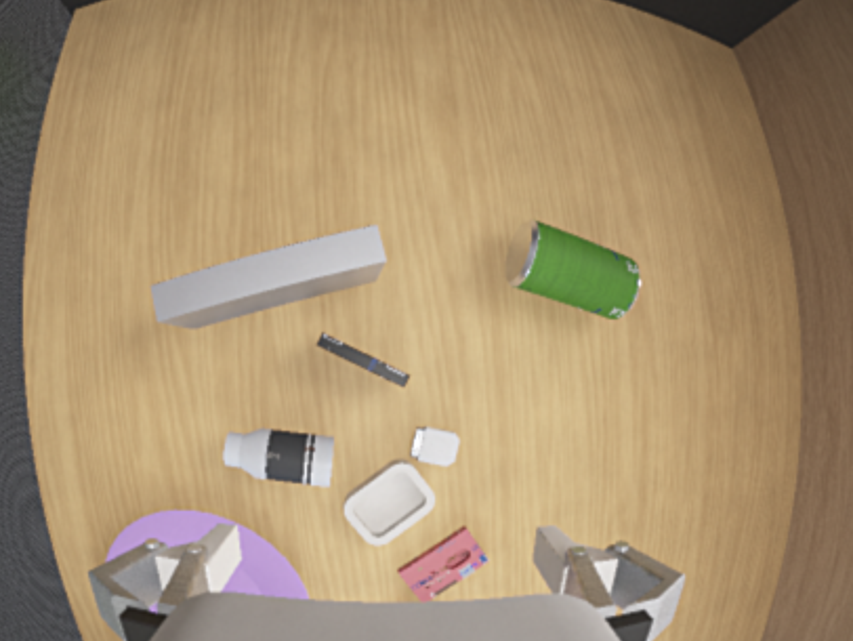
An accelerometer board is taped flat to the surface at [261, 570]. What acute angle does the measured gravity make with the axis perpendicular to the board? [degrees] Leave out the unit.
16
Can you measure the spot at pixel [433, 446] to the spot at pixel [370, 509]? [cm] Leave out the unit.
8
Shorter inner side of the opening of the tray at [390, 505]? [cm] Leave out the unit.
4
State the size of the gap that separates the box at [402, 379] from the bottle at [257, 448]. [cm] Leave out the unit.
6
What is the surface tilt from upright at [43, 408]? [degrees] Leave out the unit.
90
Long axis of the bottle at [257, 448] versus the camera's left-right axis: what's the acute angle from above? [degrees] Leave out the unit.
6
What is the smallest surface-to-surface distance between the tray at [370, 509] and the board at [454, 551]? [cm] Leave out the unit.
4
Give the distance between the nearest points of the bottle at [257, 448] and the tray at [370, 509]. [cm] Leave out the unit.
2
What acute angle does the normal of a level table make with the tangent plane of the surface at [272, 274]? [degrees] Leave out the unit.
89
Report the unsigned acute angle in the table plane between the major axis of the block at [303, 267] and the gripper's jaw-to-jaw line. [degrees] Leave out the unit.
15
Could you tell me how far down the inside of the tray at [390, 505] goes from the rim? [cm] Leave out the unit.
1
